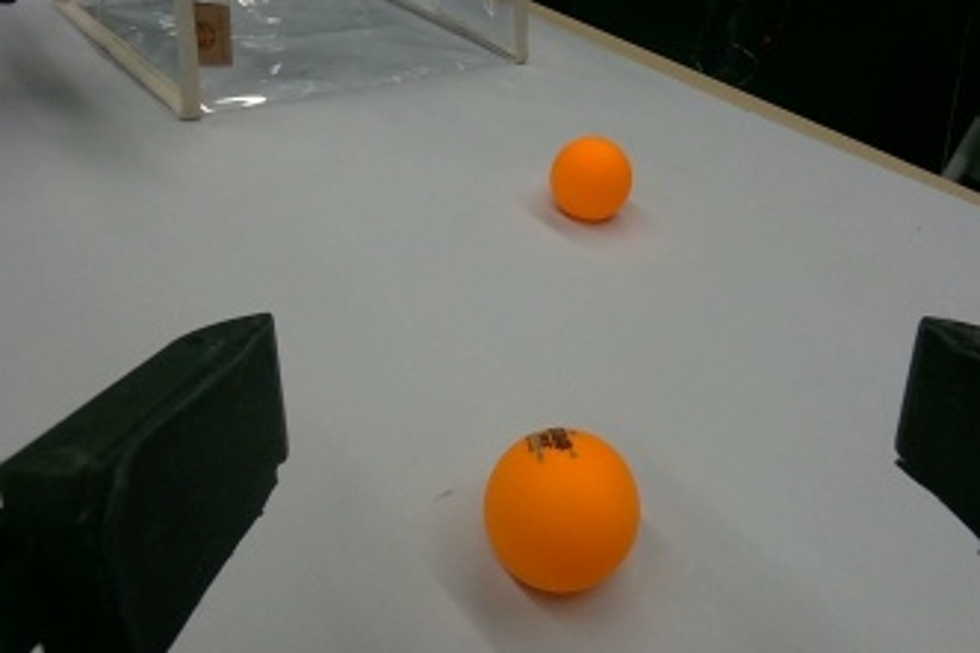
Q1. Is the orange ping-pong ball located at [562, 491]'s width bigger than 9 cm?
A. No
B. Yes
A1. A

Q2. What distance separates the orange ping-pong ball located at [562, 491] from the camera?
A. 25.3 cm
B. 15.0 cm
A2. B

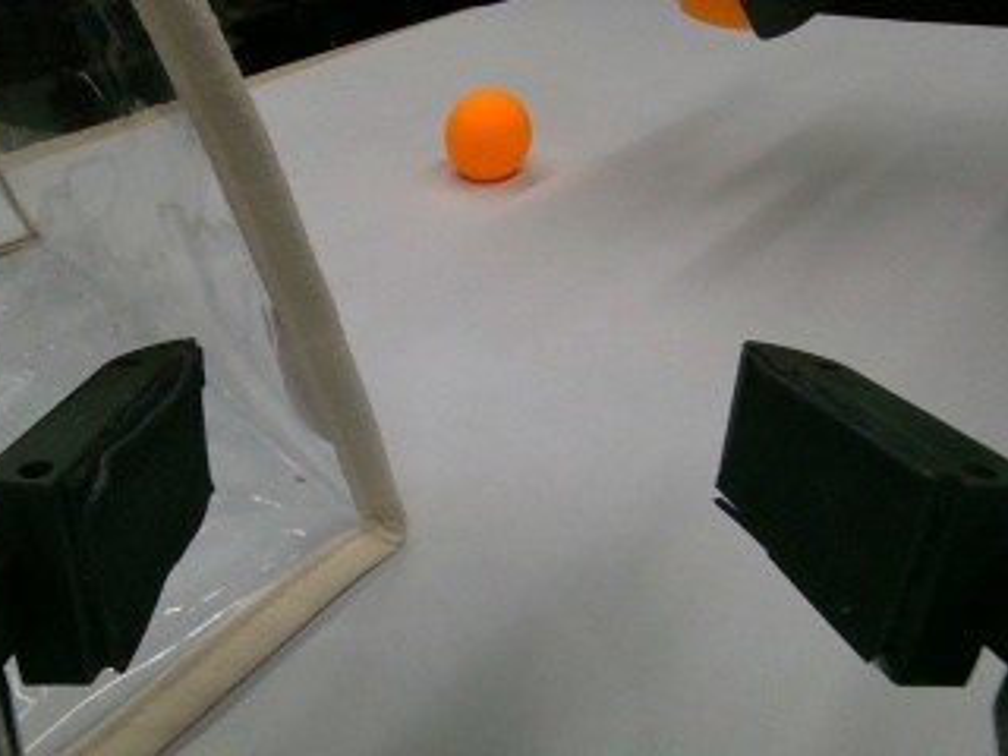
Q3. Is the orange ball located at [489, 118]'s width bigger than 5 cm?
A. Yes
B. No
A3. B

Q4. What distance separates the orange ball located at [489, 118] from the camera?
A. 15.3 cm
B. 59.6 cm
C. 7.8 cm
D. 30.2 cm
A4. D

